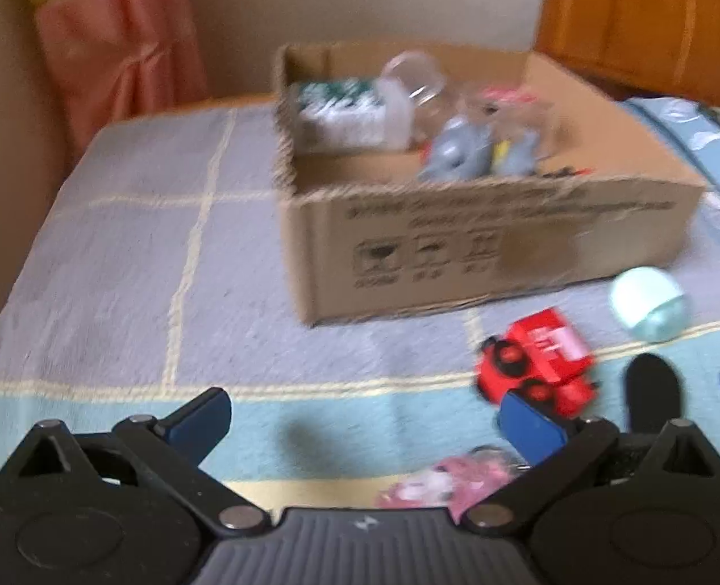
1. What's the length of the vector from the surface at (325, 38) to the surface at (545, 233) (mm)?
About 794 millimetres apart.
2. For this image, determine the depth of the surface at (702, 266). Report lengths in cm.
The camera is 25.8 centimetres from the surface at (702, 266).
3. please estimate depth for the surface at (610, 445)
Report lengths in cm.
Roughly 7.9 centimetres from the viewpoint.
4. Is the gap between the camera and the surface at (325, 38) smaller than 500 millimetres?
Nope.
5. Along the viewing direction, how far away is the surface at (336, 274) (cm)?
Maybe 18.3 centimetres.
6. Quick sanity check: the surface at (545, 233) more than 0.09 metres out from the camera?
Yep.
